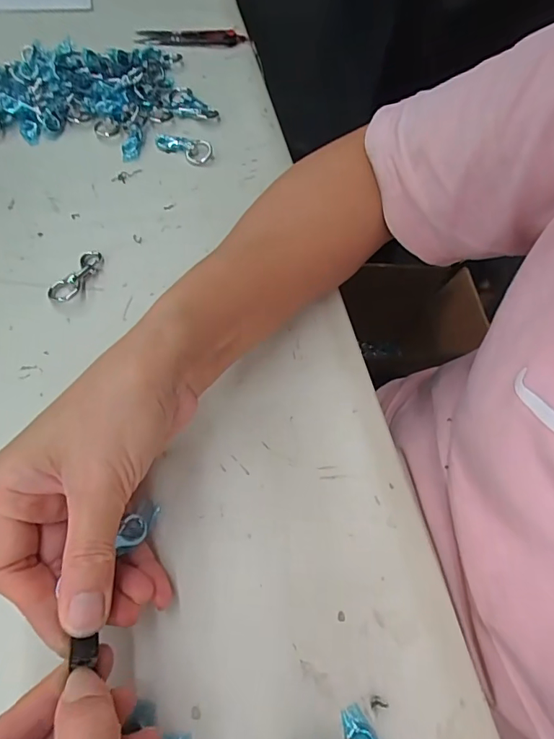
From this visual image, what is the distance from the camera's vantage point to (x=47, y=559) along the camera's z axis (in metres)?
0.219

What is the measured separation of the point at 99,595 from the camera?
0.642 ft

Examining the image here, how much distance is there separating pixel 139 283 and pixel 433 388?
0.847 feet

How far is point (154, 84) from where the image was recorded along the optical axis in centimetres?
44.6

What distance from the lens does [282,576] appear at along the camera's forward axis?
0.810ft

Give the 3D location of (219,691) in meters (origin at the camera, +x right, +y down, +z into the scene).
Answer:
(-0.027, 0.149, 0.220)

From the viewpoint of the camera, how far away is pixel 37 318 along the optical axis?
1.045 ft

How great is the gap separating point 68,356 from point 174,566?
0.493ft

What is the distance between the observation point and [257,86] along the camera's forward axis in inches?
18.29

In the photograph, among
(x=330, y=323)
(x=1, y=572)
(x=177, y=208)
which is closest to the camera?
(x=1, y=572)

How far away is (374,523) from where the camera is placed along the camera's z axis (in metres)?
0.263

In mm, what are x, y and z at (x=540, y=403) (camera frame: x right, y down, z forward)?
(123, 16, 222)

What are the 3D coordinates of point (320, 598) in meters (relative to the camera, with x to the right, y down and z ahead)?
(0.022, 0.117, 0.243)

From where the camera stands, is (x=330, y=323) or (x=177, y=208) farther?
(x=177, y=208)

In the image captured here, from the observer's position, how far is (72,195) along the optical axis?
0.379m

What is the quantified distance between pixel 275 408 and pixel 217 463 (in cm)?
5.0

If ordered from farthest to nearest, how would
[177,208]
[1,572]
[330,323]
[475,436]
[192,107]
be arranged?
1. [192,107]
2. [177,208]
3. [330,323]
4. [475,436]
5. [1,572]

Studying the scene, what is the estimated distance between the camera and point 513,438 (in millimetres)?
237

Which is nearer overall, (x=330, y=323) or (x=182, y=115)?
(x=330, y=323)

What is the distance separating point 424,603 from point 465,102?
0.268 m

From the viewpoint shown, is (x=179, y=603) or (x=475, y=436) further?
(x=475, y=436)

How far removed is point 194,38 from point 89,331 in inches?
14.81

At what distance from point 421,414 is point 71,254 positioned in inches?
11.76
